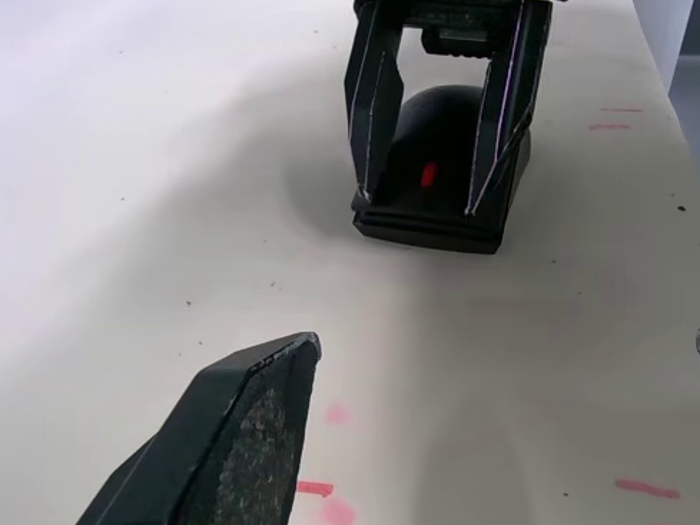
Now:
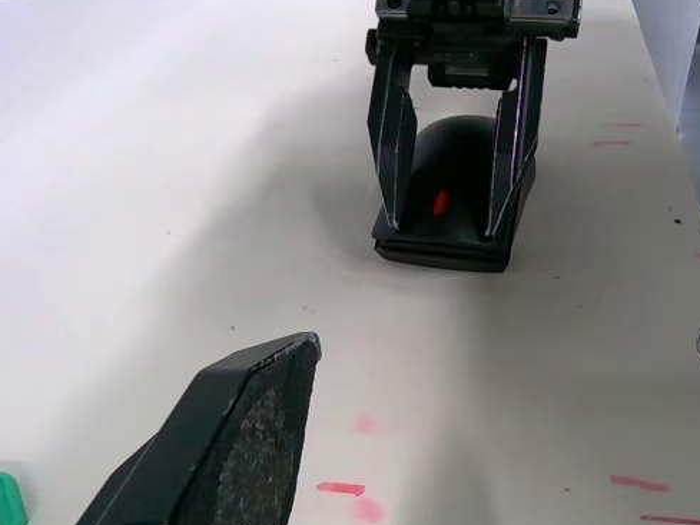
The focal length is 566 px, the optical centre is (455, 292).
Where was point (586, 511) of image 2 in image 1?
[586, 519]
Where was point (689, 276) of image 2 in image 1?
[694, 265]
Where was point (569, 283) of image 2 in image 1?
[565, 269]
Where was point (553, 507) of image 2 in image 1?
[549, 514]
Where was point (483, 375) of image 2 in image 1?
[470, 364]
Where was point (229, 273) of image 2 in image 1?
[188, 248]
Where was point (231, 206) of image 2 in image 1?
[195, 177]
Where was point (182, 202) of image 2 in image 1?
[141, 171]
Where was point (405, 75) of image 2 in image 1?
[395, 38]
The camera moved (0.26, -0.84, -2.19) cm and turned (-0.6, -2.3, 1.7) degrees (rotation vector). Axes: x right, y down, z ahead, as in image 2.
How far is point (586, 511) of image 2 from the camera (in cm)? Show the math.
In image 1: (586, 519)
Lens distortion: small
Corrected for the turn = (586, 519) rotated by (0.6, 2.3, -1.7) degrees = (616, 510)
Parallax in x = 616 - 586 = 30 px
Pixels from centre = 616 - 455 = 161 px
Depth = (focal length · move right - pixels from centre · move ahead) / parallax = (566 · 0.26 - 161 · (-2.19)) / 30 = (147.16 - (-352.59)) / 30 = 499.75 / 30 = 16.7 cm
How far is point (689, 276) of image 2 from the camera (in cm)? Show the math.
In image 1: (694, 265)
Lens distortion: small
Corrected for the turn = (694, 265) rotated by (0.6, 2.3, -1.7) degrees = (720, 251)
Parallax in x = 720 - 689 = 31 px
Pixels from centre = 720 - 455 = 265 px
Depth = (focal length · move right - pixels from centre · move ahead) / parallax = (566 · 0.26 - 265 · (-2.19)) / 31 = (147.16 - (-580.35)) / 31 = 727.51 / 31 = 23.5 cm
